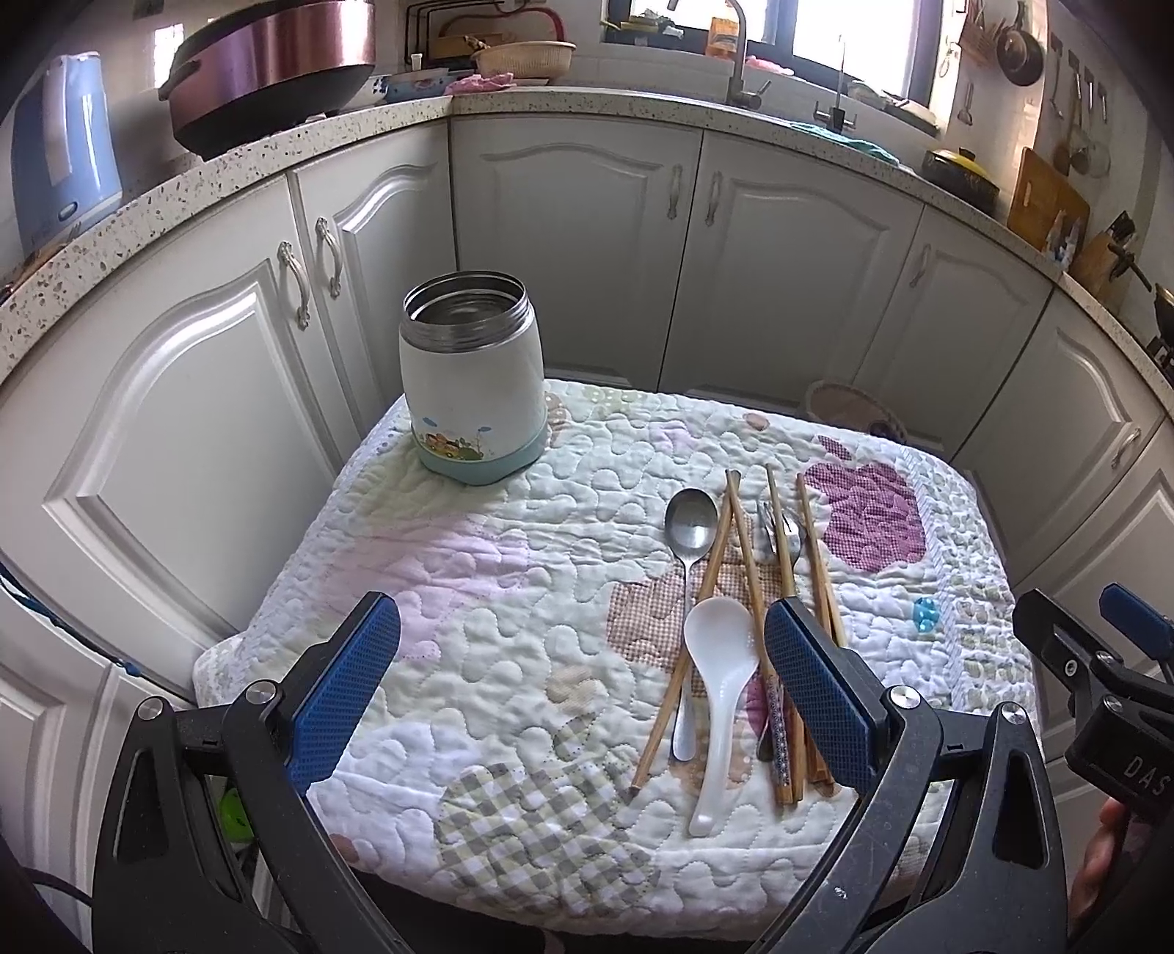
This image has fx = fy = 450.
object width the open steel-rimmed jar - 3.7 in
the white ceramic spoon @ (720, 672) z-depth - 9.4 in
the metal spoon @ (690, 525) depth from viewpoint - 12.0 in
